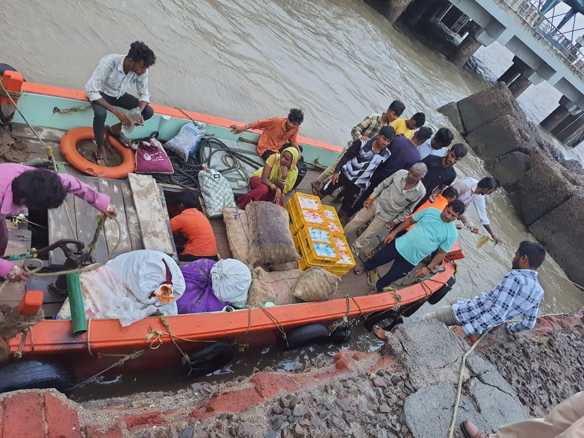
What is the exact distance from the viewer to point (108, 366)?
2.99 m

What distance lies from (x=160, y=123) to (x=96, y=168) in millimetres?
1039

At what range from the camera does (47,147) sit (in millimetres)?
3373

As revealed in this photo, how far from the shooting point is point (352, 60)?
1205 centimetres

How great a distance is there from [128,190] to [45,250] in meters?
1.24

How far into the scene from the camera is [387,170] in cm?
507

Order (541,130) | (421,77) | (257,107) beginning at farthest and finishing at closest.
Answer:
(541,130) → (421,77) → (257,107)

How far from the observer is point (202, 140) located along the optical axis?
4.79 meters

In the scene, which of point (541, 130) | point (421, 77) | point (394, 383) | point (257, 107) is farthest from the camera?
point (541, 130)

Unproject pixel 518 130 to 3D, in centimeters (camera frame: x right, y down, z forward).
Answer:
(682, -268, 1152)

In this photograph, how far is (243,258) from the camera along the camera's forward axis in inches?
155

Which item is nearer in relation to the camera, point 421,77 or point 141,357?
point 141,357

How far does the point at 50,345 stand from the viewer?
2527 mm

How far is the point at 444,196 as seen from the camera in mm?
4852

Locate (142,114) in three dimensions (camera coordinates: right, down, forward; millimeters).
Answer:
(-1661, -1163, 4246)

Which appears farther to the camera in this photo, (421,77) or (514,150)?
(421,77)

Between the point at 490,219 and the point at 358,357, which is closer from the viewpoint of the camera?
the point at 358,357

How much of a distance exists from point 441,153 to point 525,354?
2.84 metres

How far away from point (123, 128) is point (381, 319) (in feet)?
12.9

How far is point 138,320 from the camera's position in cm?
289

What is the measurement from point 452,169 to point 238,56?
20.6 ft

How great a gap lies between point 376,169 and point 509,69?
16.9 metres

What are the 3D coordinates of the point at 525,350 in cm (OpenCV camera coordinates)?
(268, 151, 439)
